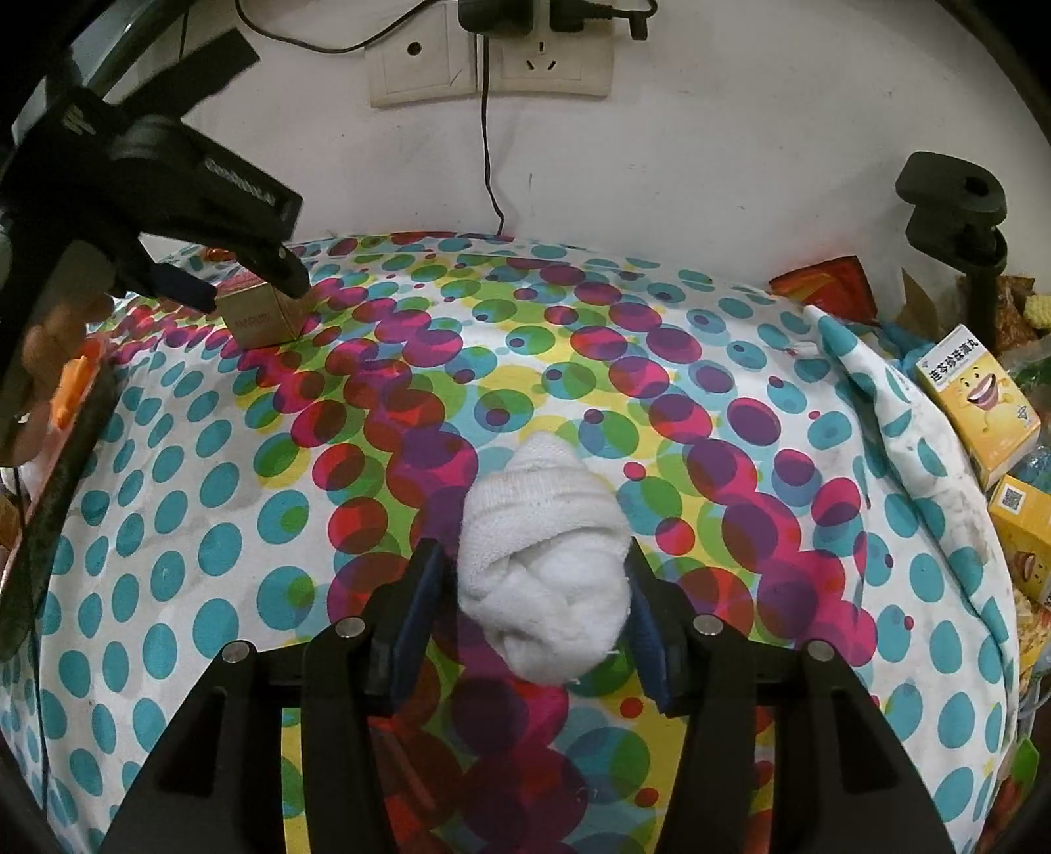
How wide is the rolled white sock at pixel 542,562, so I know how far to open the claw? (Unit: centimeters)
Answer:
4.7 cm.
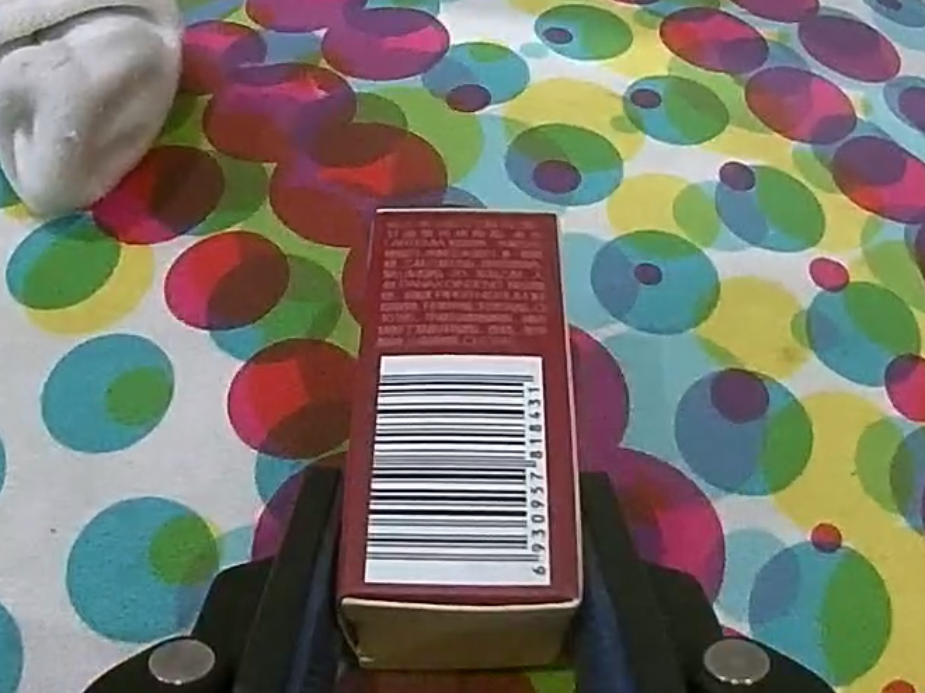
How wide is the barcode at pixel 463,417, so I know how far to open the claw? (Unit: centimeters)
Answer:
2.1 cm.
